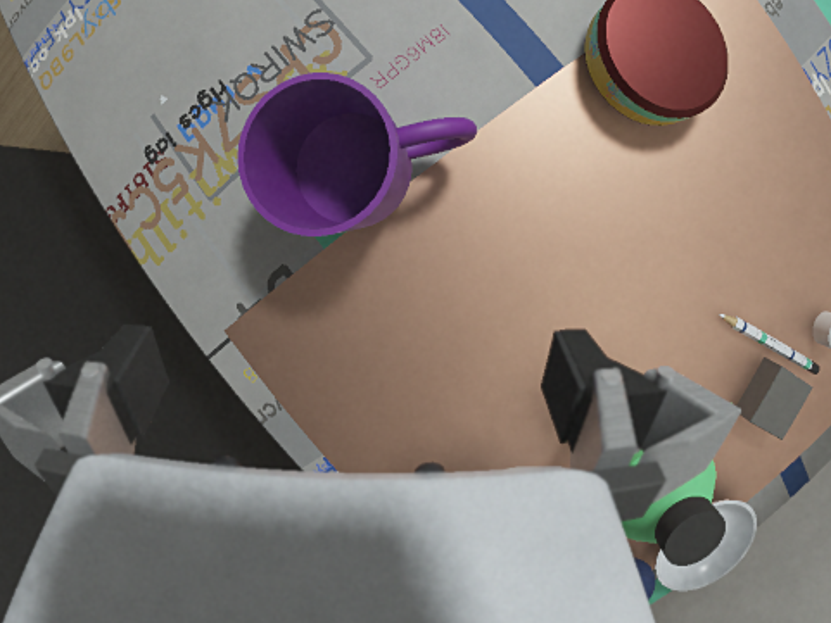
Prompt: How should the TCP move vertically in its camera image, up or down, to point straight at the pencil @ (771, 344)?
Response: It has to go down to point at the pencil @ (771, 344).

Prompt: How far off are the gripper fingertips from the block @ (773, 397)? Roughly is fine.
Response: I'd put it at 12 in.

Prompt: How far ahead of your fingertips is the pencil @ (771, 344), counting only the way the gripper faces? Roughly is fine.
Response: Roughly 4 in ahead of the tips.

Prompt: How far to the side of the end effector does the pencil @ (771, 344) lie? Roughly is fine.
Response: 10 in right.

Prompt: what move, relative to the hand itself, reaches the can @ (657, 52)
Roughly is fine.
Response: That's 6 in right, 3 in up and 6 in forward.

Prompt: Quick one: fingertip distance to the surface at (144, 11)? Roughly is fine.
Response: About 12 in from the surface at (144, 11).

Prompt: Where is the bowl @ (721, 558) left-right relative to the gripper fingers, and how far? Roughly is fine.
Response: For the bowl @ (721, 558): 10 in right.

Prompt: Does the robot need to move its hand up or down, as its camera sees things, to point at the bowl @ (721, 558)?
Response: Down, toward the bowl @ (721, 558).

